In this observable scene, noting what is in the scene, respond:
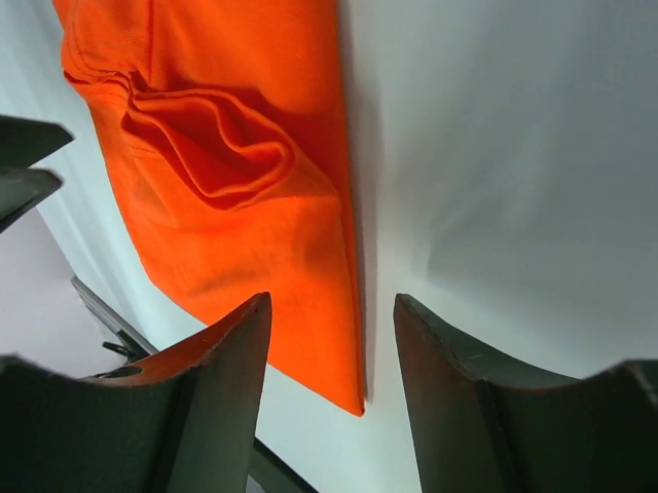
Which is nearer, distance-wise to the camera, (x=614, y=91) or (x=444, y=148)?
(x=614, y=91)

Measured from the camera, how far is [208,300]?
0.275m

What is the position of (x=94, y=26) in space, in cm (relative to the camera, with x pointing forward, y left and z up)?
(17.2, 10.4, 10.3)

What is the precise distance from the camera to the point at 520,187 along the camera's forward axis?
4.95 inches

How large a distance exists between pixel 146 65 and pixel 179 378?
157 millimetres

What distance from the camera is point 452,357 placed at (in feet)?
0.284

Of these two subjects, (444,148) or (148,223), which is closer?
(444,148)

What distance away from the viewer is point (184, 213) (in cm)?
21.8

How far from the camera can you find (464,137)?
0.129 m

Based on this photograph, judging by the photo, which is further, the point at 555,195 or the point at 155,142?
the point at 155,142

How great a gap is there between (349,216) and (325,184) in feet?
0.075

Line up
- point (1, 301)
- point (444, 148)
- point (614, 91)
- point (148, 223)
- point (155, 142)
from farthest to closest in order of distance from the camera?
point (1, 301)
point (148, 223)
point (155, 142)
point (444, 148)
point (614, 91)

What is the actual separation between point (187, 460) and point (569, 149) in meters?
0.123

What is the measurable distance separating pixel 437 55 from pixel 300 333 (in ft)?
0.515

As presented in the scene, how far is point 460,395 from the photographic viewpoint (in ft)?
0.250

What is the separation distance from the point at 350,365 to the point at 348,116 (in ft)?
0.426

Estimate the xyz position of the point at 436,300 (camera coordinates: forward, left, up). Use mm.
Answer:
(171, -47, -19)

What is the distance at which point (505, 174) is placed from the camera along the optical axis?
0.415 ft

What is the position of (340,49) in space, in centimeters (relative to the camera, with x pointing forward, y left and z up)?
(13.8, -0.4, 7.3)

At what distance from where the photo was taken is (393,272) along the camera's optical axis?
18.0 centimetres

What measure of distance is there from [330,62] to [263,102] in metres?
0.033

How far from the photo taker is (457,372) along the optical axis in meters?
0.078

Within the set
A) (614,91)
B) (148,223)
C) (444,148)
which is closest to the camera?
(614,91)
